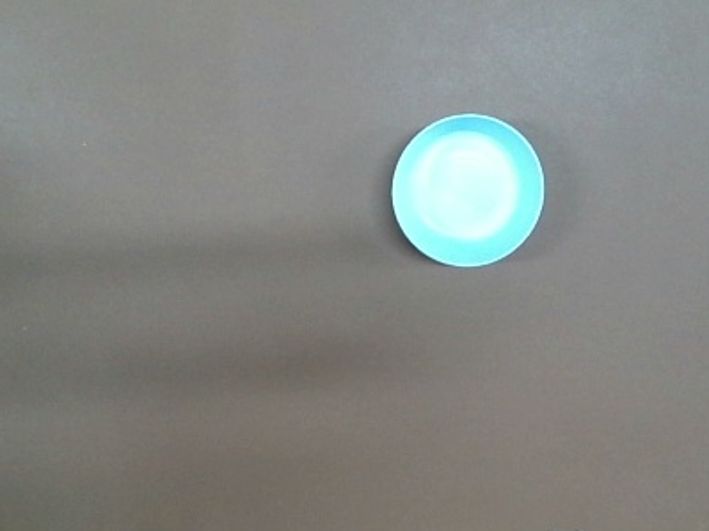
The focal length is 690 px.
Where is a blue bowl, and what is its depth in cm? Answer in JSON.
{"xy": [470, 173], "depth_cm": 57.9}
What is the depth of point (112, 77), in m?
0.581
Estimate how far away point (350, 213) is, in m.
0.599
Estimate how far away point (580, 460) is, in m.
0.642
